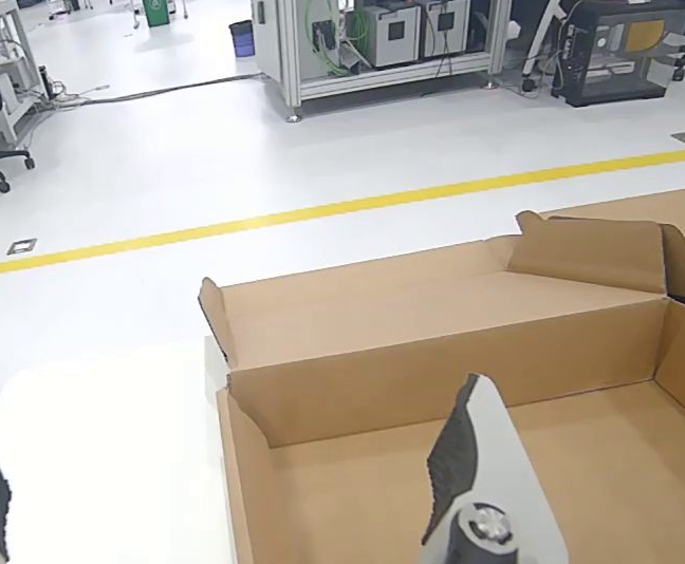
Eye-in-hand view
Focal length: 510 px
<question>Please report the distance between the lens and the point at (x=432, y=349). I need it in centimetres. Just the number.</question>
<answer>37</answer>
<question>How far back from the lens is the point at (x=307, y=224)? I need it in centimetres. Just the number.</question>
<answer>210</answer>
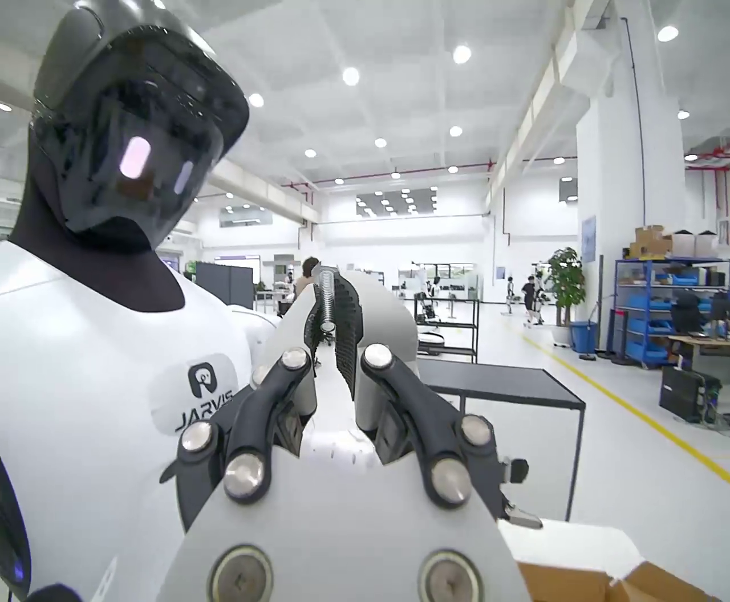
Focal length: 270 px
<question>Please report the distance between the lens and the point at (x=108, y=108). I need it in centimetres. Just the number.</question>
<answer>21</answer>
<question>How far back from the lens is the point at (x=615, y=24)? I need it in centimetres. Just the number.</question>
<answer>261</answer>
